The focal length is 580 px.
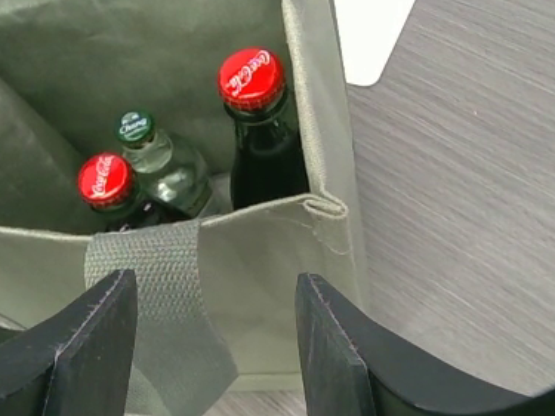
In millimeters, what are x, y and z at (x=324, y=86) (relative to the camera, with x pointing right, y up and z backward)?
(18, 47, -230)

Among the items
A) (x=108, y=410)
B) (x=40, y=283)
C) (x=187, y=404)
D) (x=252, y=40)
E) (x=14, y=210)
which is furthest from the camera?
(x=252, y=40)

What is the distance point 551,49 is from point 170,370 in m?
0.483

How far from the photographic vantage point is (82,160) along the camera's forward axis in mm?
441

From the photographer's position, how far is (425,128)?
1.762 feet

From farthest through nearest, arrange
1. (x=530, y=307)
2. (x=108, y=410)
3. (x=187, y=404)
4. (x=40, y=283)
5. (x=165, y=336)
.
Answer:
(x=530, y=307) > (x=187, y=404) > (x=40, y=283) > (x=165, y=336) > (x=108, y=410)

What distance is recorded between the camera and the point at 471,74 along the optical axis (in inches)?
21.87

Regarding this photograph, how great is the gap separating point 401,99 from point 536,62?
0.409 ft

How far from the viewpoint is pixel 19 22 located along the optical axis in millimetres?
334

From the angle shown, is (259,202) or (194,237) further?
(259,202)

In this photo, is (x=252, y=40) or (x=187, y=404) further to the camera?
(x=252, y=40)

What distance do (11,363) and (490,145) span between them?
497mm

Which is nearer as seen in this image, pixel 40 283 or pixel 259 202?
pixel 40 283

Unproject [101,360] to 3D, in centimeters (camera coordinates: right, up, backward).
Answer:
(-3.3, -2.8, -10.4)

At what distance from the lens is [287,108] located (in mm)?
245

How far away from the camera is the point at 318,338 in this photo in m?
0.116

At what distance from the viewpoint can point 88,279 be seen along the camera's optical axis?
189mm

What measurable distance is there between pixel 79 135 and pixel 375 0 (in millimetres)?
344

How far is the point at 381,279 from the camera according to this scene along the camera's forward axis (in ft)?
1.573

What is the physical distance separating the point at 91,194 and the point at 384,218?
11.79 inches

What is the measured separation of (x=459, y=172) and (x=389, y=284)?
119 millimetres

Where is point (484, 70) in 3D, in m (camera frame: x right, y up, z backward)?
(0.191, 0.127, -0.556)

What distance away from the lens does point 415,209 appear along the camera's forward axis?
502mm
